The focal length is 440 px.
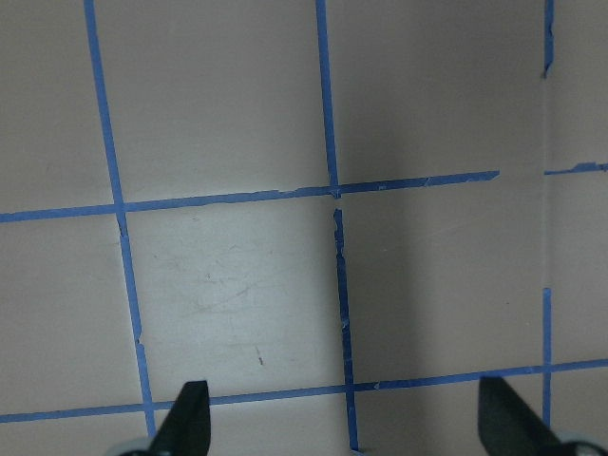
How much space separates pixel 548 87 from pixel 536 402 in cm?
37.5

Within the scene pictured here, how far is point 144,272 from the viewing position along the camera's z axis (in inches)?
19.81

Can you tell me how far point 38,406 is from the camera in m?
0.52

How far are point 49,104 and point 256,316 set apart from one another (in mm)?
325

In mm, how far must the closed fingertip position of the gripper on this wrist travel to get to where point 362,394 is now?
404

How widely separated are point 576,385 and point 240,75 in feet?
1.78

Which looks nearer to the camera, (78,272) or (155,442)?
(155,442)

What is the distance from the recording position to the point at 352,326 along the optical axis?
0.52 meters

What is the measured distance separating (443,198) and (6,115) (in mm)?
488

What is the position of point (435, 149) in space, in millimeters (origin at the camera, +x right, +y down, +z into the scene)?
(144, -90, 492)

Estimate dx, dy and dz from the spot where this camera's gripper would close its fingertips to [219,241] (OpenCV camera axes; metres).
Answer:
(-0.111, -0.044, 0.340)

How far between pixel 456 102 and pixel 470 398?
13.90 inches

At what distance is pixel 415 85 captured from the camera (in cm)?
48.1

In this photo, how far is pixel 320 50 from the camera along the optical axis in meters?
0.47

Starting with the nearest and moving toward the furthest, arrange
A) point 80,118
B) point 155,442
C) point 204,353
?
point 155,442
point 80,118
point 204,353

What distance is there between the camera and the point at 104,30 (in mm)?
463

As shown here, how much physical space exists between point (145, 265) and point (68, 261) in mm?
86

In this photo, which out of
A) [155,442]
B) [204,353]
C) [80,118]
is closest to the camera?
[155,442]

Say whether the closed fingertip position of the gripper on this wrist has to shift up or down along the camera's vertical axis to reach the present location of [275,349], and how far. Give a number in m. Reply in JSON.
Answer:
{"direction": "down", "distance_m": 0.084}

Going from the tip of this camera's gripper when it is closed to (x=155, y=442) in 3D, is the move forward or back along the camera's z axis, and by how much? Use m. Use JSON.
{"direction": "back", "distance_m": 0.049}

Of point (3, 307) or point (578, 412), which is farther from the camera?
point (578, 412)

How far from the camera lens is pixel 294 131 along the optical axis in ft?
1.59

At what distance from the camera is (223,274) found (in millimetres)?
506

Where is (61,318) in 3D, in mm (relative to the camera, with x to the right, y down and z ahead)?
(-284, 103, 508)

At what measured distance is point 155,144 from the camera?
0.48 metres

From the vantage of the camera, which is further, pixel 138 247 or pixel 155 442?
pixel 138 247

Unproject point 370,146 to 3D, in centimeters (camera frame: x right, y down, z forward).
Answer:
(7.0, -9.2, 49.0)
